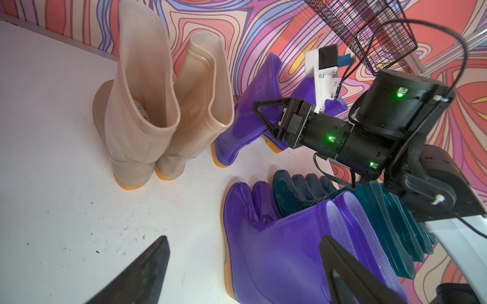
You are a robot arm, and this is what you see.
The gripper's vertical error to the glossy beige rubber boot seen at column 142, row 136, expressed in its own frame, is 2.3 cm up.
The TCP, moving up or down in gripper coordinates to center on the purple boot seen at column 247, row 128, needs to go 3.7 cm down.
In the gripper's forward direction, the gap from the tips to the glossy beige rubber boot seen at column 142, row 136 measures 9.2 cm.
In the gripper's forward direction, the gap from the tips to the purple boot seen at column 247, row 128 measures 27.7 cm.
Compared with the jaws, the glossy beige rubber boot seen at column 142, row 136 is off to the left.
